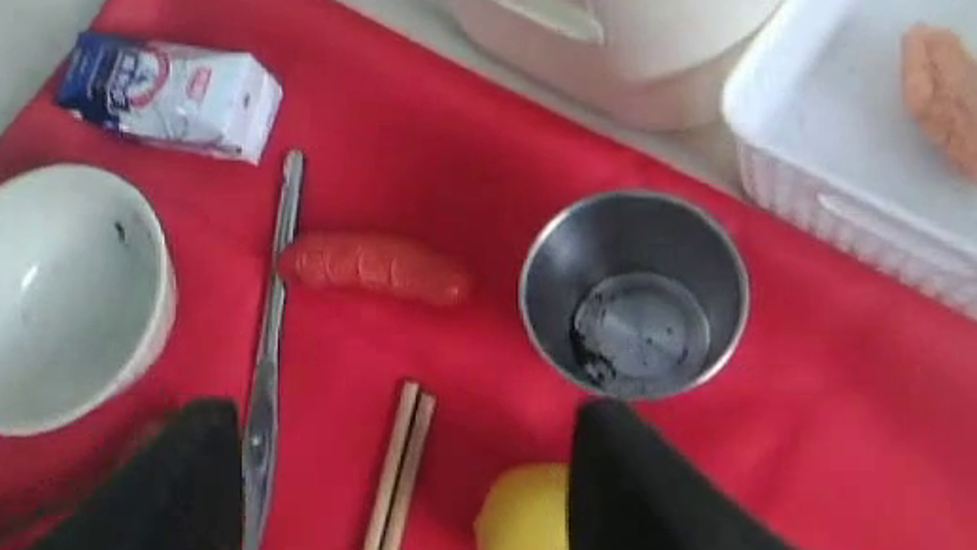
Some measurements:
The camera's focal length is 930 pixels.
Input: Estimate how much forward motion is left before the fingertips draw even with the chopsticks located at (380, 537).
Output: ~22.4 cm.
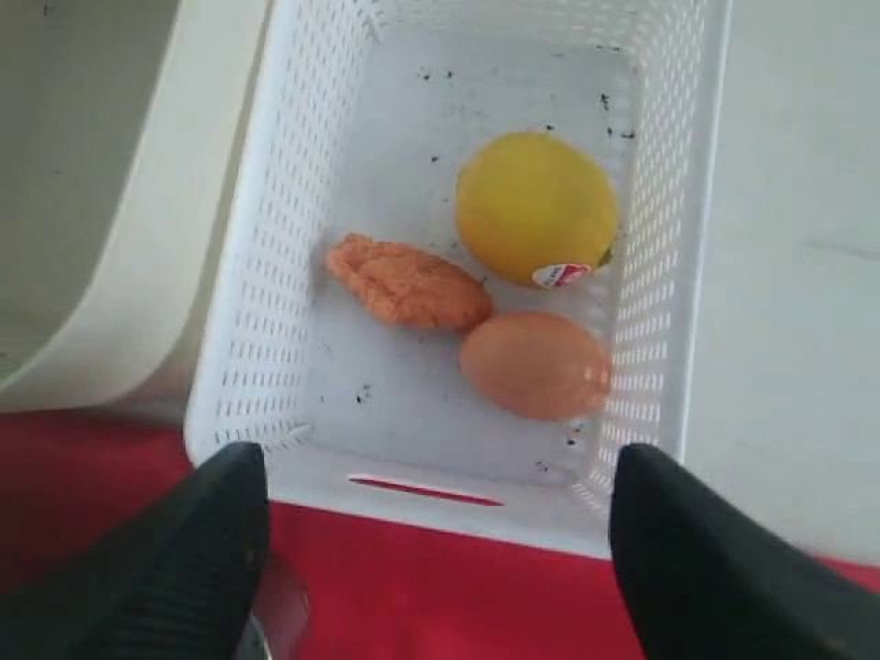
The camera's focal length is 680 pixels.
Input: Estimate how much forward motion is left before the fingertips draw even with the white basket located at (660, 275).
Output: ~11.5 cm.
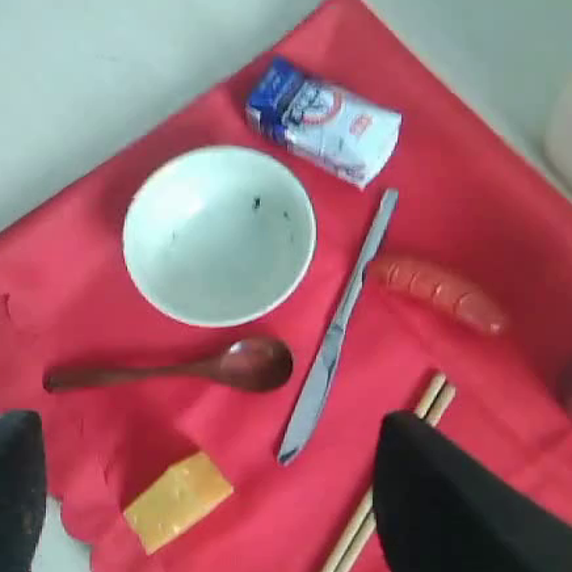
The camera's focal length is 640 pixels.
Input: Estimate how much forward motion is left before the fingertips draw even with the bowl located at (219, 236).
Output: ~35.9 cm.
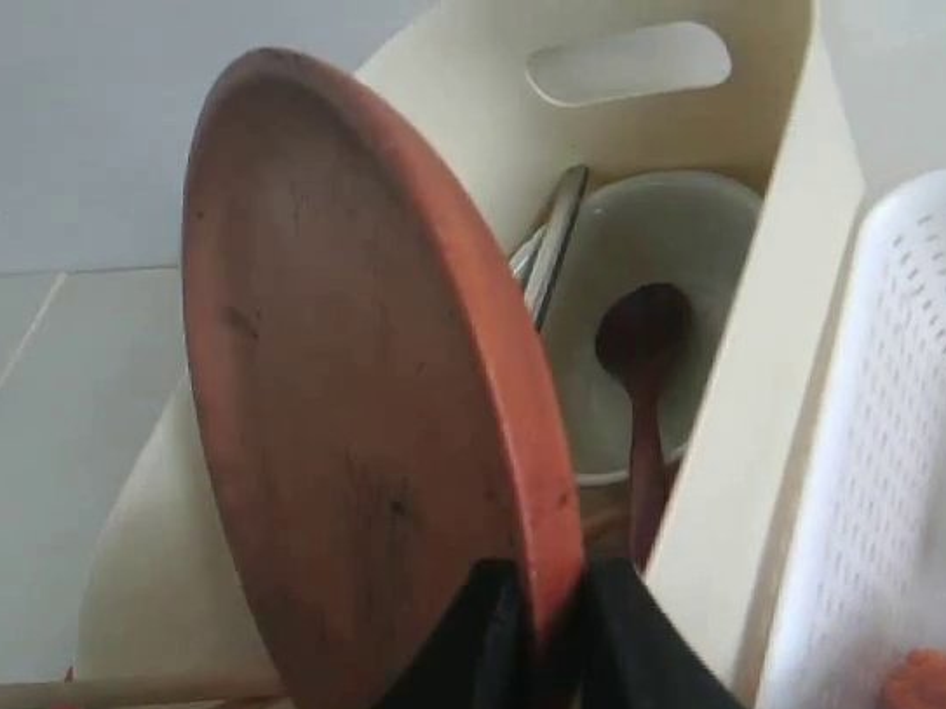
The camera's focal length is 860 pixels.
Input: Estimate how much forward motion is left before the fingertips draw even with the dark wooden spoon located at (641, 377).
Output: ~18.7 cm.
